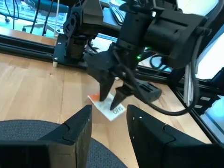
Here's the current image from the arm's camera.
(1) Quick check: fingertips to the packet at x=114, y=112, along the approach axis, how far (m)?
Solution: 0.216 metres.
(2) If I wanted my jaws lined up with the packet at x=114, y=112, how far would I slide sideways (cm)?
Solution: Right by 3.2 centimetres.
